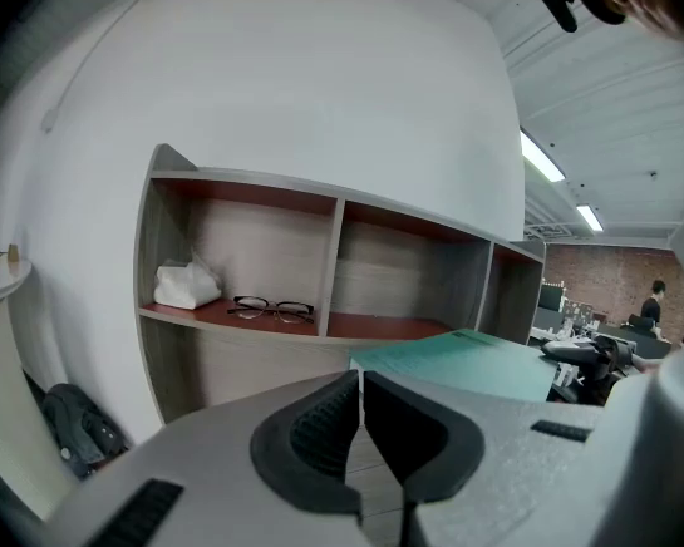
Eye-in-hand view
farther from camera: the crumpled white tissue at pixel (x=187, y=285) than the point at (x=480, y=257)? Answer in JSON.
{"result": false}

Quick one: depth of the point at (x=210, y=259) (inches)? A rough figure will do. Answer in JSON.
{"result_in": 14}

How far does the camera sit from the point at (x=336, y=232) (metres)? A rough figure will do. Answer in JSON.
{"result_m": 0.26}

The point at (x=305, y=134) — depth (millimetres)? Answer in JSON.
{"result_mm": 351}

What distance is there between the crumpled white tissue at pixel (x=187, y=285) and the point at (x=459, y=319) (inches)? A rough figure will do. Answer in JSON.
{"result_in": 21}

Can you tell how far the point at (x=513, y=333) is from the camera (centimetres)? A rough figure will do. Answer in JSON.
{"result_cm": 41}

